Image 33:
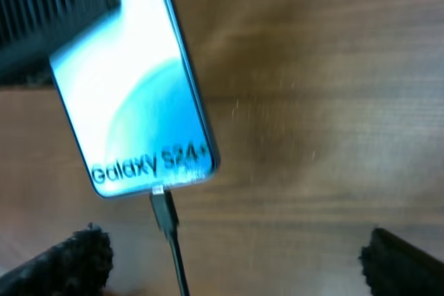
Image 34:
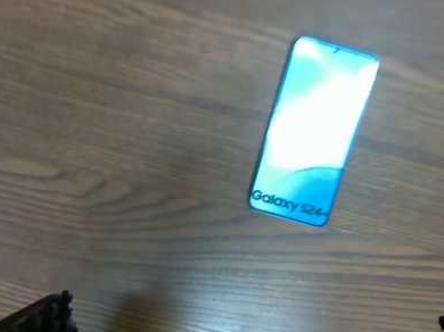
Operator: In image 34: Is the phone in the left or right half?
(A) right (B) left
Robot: (A)
